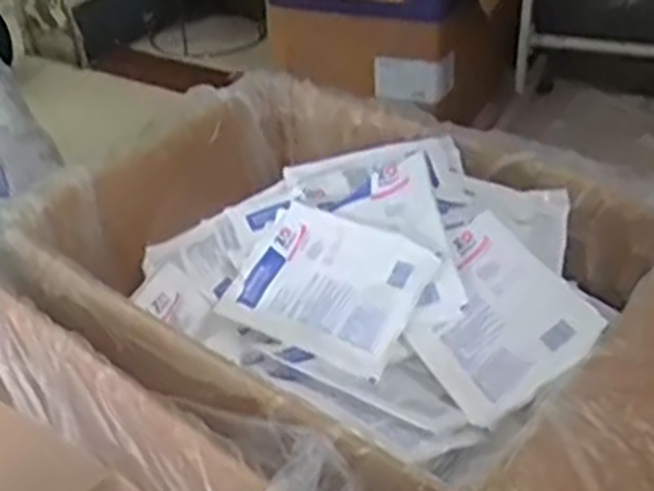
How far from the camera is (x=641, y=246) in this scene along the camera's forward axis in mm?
927

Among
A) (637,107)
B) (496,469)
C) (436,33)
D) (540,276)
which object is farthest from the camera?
(637,107)

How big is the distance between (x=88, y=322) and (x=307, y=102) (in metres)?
0.477

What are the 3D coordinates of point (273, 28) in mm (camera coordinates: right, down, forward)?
(-135, -549, 2283)

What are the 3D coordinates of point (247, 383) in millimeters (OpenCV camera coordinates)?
(-63, 109, 713)

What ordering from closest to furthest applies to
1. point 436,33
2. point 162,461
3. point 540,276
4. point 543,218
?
point 162,461
point 540,276
point 543,218
point 436,33

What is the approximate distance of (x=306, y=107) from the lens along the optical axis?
3.834 ft

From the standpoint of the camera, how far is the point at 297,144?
3.937ft

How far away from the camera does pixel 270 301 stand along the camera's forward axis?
83.4 centimetres

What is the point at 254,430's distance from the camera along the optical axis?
65.1cm

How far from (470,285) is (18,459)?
0.514m

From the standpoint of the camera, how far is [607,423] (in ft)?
2.181

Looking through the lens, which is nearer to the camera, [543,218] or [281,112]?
[543,218]

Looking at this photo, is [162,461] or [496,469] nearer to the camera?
[496,469]

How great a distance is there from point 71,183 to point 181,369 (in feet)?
1.069

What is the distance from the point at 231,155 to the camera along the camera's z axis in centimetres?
116.1

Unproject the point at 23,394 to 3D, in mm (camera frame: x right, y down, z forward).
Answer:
(-277, 136, 814)

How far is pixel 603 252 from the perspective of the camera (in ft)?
3.124

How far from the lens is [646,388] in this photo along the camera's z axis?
681mm

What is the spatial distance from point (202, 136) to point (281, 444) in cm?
57.4

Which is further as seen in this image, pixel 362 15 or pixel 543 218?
pixel 362 15

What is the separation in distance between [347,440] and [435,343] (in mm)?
163

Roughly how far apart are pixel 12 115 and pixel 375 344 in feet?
4.116
